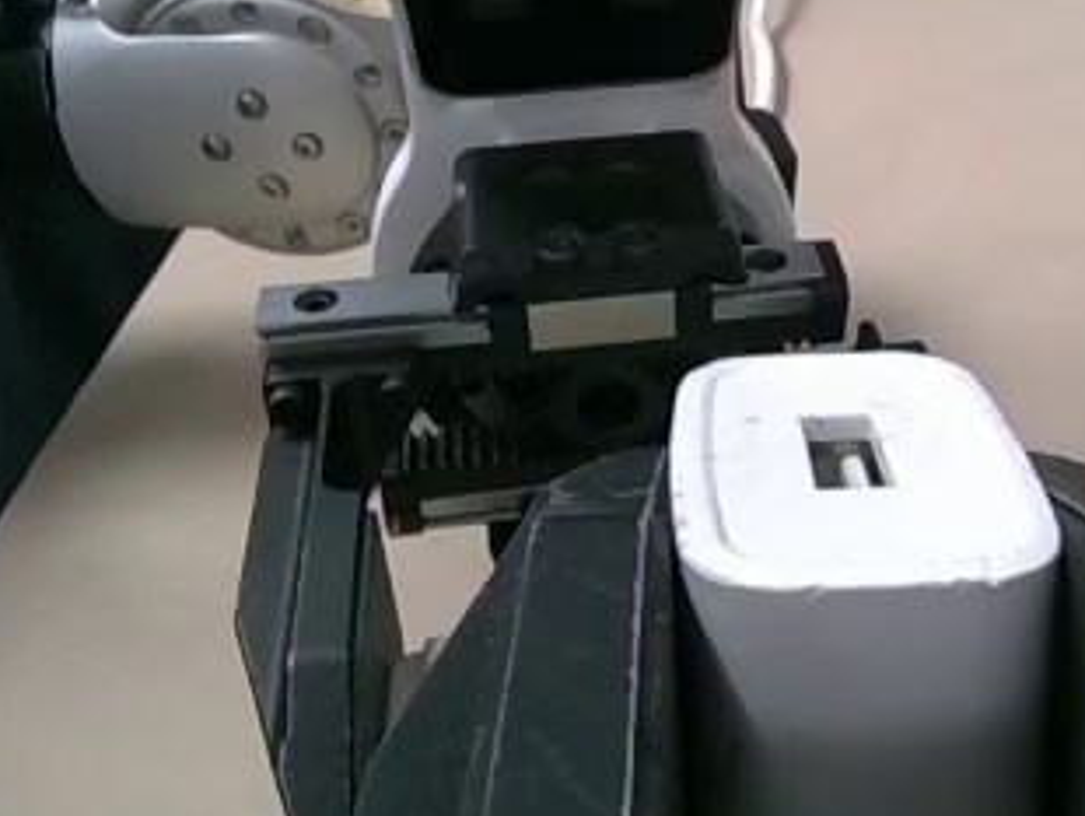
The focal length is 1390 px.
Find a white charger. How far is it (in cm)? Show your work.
Location: (866, 530)
Edge pixels: (702, 757), (1038, 747)
Size in the image = sqrt((1038 - 702)**2 + (757 - 747)**2) = 336 px
Physical size ~ 1.9 cm
Distance = focal length * physical size / size in the image = 1390 * 1.9 / 336 = 7.9 cm
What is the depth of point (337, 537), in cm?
15.1
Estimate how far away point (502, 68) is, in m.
0.168
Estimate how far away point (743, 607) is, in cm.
7.3
